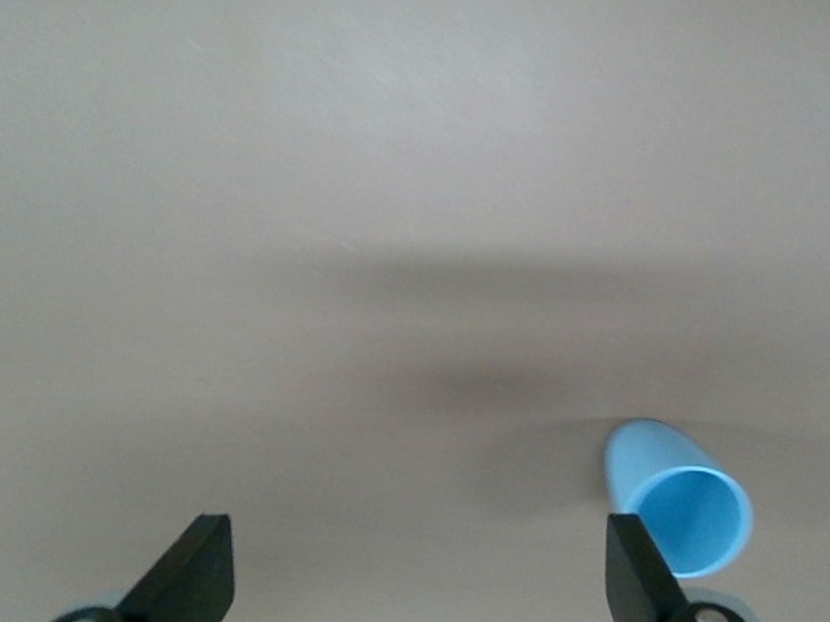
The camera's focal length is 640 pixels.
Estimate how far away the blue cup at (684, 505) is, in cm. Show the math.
Actual span ≈ 12.0 cm
Edge pixels: (613, 431), (734, 558)
Span in the image = √((734 − 613)² + (558 − 431)²) = 175 px
Depth = focal length × actual span / span in the image = 640 × 12.0 / 175 = 43.9 cm
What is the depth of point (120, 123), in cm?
44.4
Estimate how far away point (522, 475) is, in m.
0.507
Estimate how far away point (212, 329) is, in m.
0.478
